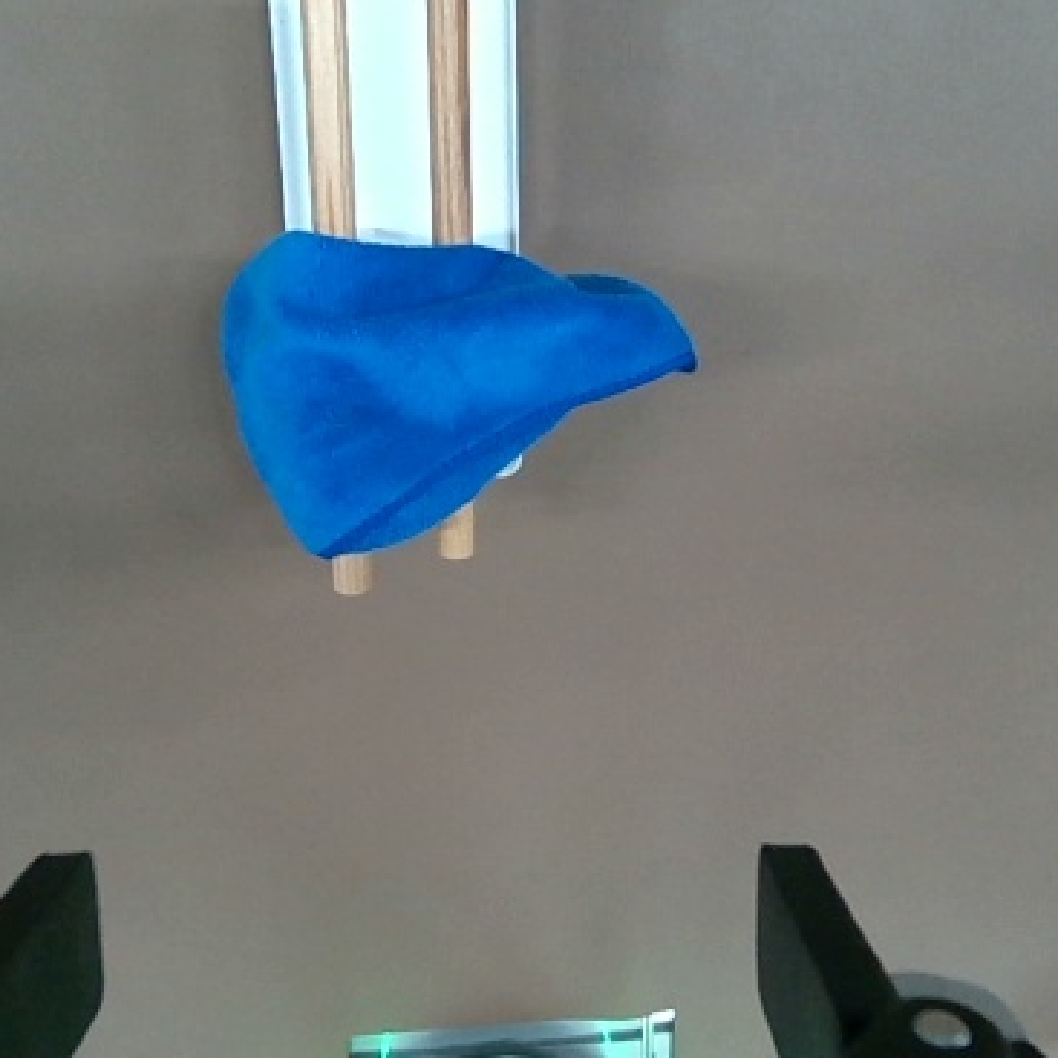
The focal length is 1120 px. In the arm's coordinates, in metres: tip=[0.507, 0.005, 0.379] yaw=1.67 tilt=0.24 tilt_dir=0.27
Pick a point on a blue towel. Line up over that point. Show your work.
Blue towel: at (396, 370)
Spot straight below the gripper: (444, 398)
Error right in the image ≈ -0.016 m
Error up in the image ≈ 0.012 m
Image right, in the arm's axes = (cos(yaw), sin(yaw)) = (cos(1.67), sin(1.67)) = (-0.099, 0.995)
Image up, in the arm's axes = (-sin(yaw), cos(yaw)) = (-0.995, -0.099)
Move = error right · image right + error up · image up = -0.016 · (-0.099, 0.995) + 0.012 · (-0.995, -0.099) = (-0.010, -0.017) m
Target = tip + move = (0.507, 0.005) + (-0.010, -0.017) = (0.497, -0.012) m
Length of the move = √((-0.010)² + (-0.017)²) = 0.01972 m
Lined up already (within 0.02 m)? 0.01972 < 0.02, so yes
